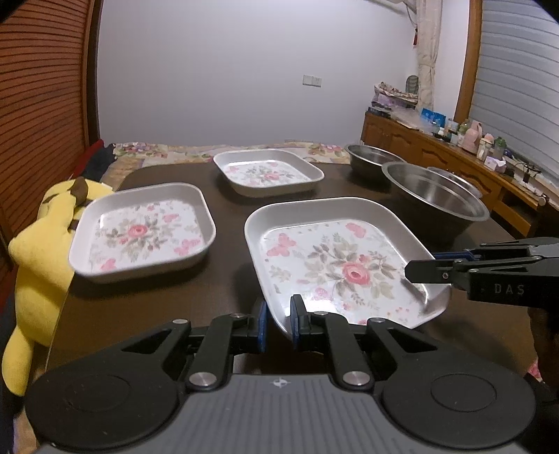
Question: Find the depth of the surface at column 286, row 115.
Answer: around 2.05 meters

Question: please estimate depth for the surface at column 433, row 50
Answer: around 1.50 meters

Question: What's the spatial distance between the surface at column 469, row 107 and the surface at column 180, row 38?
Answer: around 2.32 meters

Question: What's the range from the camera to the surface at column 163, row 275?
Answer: around 0.21 meters

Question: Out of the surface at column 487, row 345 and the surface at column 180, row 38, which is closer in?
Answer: the surface at column 487, row 345

